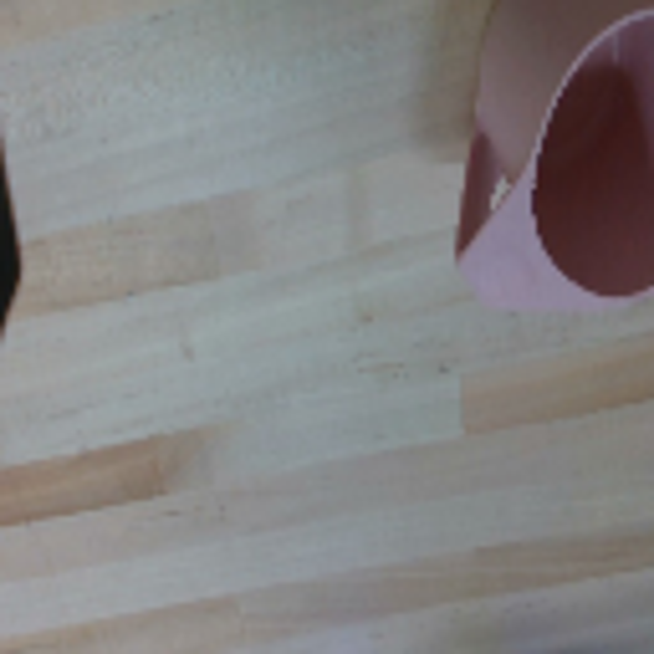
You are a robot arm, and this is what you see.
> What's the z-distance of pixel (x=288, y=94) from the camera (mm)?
331 millimetres
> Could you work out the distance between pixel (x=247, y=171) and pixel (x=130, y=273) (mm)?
84 millimetres
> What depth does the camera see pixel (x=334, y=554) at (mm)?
450 millimetres
